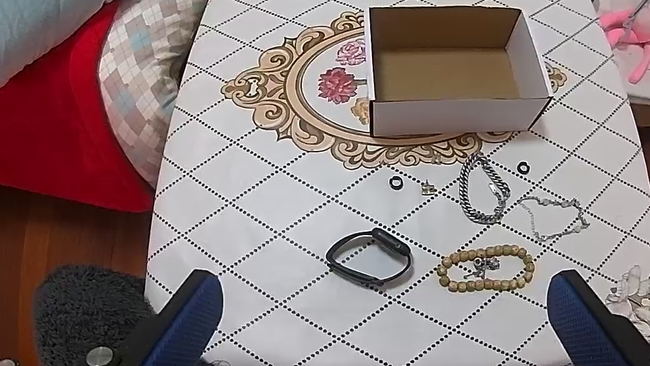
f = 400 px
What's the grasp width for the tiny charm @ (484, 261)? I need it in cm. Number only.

4.0

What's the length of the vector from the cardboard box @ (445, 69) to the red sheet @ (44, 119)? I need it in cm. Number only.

56.2

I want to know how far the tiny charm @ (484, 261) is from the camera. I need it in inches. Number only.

14.1

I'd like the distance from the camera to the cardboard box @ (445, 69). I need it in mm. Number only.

442

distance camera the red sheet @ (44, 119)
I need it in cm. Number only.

41.1

